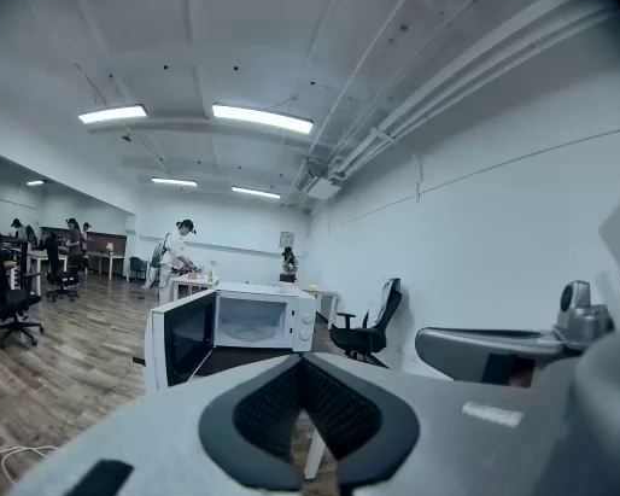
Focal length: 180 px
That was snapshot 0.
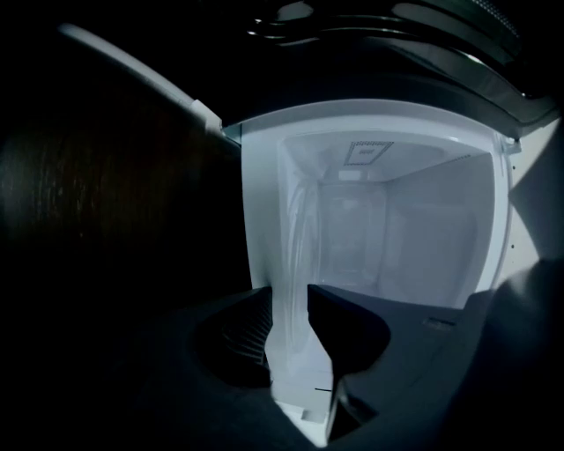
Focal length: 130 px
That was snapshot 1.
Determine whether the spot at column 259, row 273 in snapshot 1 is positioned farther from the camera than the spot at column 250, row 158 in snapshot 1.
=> yes
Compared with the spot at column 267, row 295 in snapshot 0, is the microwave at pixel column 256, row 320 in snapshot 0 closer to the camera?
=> no
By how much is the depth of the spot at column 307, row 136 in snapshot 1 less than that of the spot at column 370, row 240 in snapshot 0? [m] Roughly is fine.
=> 2.9
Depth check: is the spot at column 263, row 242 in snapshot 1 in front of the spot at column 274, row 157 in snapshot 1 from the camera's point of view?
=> no
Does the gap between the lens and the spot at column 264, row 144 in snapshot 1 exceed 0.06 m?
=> yes
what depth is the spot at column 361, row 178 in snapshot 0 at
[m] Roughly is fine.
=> 3.6
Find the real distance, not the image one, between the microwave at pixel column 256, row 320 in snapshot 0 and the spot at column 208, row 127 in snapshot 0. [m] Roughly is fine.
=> 3.9
